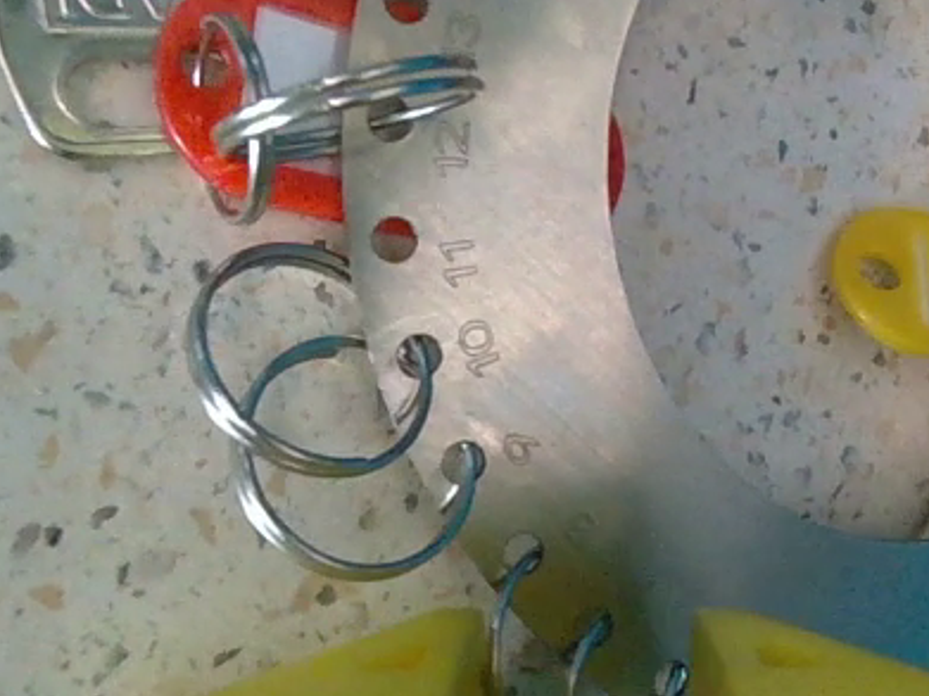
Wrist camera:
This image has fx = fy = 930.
Getting the red tag at (305, 46) to the bare silver key at (84, 13) means moving it which way on screen, right or left?
=> Left.
In the image, which vertical direction moves the gripper away from the bare silver key at (84, 13)?
=> Down.
Does a forward translation of 10 millimeters leave the gripper's fingertips short of the point level with the red tag at (305, 46)? True or false?
=> True.
